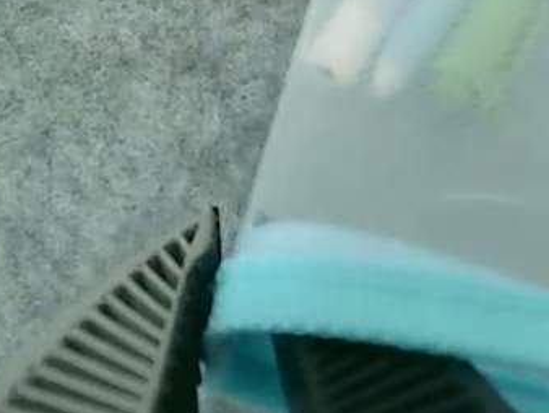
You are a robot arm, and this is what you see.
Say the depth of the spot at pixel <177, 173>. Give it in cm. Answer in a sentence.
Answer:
The spot at pixel <177, 173> has a depth from the camera of 20.4 centimetres.
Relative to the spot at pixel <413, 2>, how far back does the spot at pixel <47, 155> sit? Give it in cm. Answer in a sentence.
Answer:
The difference in camera distance, the spot at pixel <47, 155> minus the spot at pixel <413, 2>, is 3.6 centimetres.
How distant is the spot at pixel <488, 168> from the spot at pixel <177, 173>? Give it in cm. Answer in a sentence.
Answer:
Going straight from the spot at pixel <177, 173> to the spot at pixel <488, 168> covers 8.4 centimetres.
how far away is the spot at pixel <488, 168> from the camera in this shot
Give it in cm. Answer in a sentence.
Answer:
The depth at the spot at pixel <488, 168> is 16.7 centimetres.
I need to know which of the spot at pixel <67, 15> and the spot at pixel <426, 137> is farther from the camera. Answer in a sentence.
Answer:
Of the spot at pixel <67, 15> and the spot at pixel <426, 137>, the one sitting further away is the spot at pixel <67, 15>.
